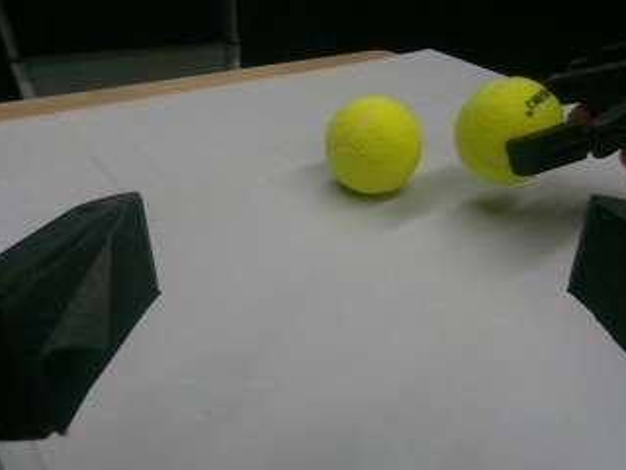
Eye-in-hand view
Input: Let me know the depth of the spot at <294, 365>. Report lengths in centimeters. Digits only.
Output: 18.7
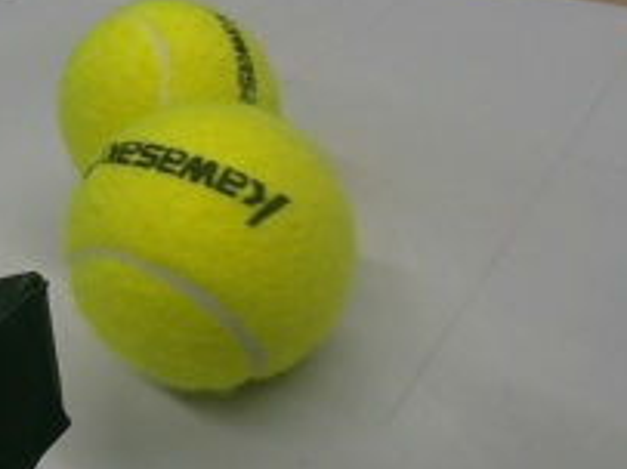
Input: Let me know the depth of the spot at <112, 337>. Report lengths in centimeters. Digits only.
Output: 14.0
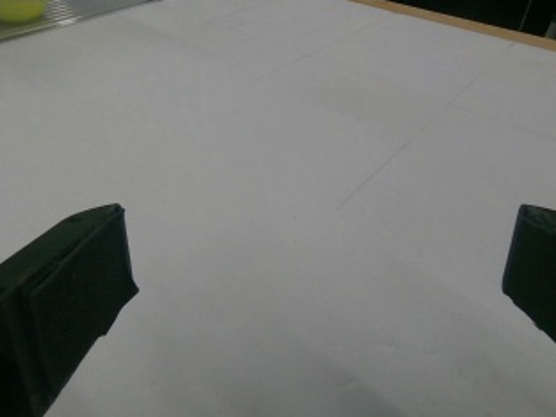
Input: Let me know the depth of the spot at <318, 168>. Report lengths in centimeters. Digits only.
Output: 20.6
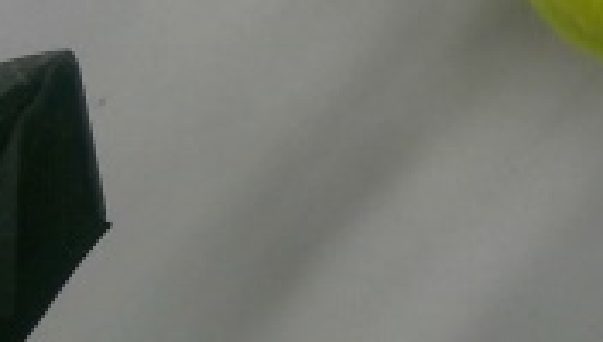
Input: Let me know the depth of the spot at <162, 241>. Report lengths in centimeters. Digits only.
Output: 19.1
